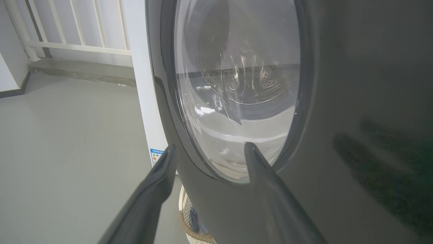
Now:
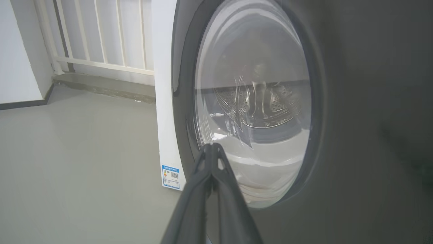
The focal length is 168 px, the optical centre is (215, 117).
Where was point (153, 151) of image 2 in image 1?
[141, 135]
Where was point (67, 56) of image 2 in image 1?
[41, 40]
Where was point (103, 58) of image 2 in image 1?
[80, 39]
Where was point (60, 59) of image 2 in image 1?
[34, 44]
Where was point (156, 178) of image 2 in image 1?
[145, 162]
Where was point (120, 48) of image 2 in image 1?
[98, 28]
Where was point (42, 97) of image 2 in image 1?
[18, 87]
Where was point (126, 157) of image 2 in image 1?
[112, 143]
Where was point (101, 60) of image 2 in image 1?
[78, 42]
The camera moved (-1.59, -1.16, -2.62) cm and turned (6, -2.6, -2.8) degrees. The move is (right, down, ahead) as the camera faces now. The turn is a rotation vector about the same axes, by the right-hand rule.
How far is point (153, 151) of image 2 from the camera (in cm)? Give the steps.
In image 1: (141, 135)
Lens distortion: small
With the camera's turn undone = (141, 135) rotated by (-6, 2.6, 2.8) degrees = (148, 149)
Disparity in x = 148 - 153 = -5 px, too small to triangulate
Depth ≈ 84.5 cm
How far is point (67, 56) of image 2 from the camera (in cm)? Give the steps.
In image 1: (41, 40)
Lens distortion: too large to triangulate
Depth ≈ 148.6 cm
